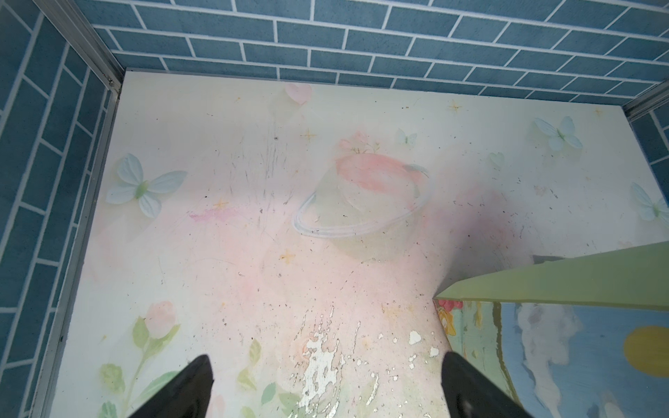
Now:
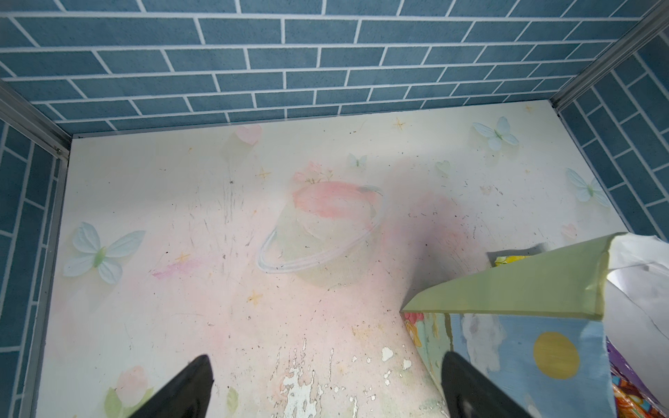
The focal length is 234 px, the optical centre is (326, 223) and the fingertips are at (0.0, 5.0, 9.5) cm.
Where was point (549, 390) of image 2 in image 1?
[643, 389]
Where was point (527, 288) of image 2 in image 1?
[616, 280]
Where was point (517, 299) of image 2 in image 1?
[601, 291]
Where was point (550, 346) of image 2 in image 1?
[651, 342]
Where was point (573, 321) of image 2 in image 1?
out of view
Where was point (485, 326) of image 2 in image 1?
[552, 317]
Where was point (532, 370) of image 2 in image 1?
[619, 366]
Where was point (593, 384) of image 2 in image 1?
out of view
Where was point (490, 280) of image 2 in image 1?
[558, 270]
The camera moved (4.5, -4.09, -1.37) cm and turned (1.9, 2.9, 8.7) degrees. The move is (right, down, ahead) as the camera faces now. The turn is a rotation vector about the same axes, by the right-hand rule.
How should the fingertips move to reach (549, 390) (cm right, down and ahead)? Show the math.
Same point in image 1: (643, 389)
Lens distortion: small
Without the rotation = (643, 389) rotated by (-1.9, -2.9, -8.7) degrees = (638, 342)
Shift in x = 638 - 549 = 89 px
Pixels from centre = 638 - 326 = 312 px
Depth = (focal length * move right - pixels from centre * move ahead) / shift = (234 * 4.5 - 312 * (-1.37)) / 89 = (1053 - (-427.44)) / 89 = 1480.44 / 89 = 16.6 cm
Right of the camera ~ 16.0 cm
Down from the camera ~ 11.0 cm
Offset = (right, down, depth) - fingertips = (16.0, 11.0, 16.6) - (0.0, 5.0, 9.5) = (16.0, 6.0, 7.1) cm
Between the fingers? no
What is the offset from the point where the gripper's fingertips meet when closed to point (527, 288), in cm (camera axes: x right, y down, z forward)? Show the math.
Same point in image 1: (616, 280)
Lens distortion: small
Without the rotation = (616, 280) rotated by (-1.9, -2.9, -8.7) degrees = (595, 243)
Shift in x = 595 - 527 = 68 px
Pixels from centre = 595 - 326 = 269 px
Depth = (focal length * move right - pixels from centre * move ahead) / shift = (234 * 4.5 - 269 * (-1.37)) / 68 = (1053 - (-368.53)) / 68 = 1421.53 / 68 = 20.9 cm
Right of the camera ~ 18.0 cm
Down from the camera ~ 5.4 cm
Offset = (right, down, depth) - fingertips = (18.0, 5.4, 20.9) - (0.0, 5.0, 9.5) = (18.0, 0.4, 11.4) cm
Between the fingers? no
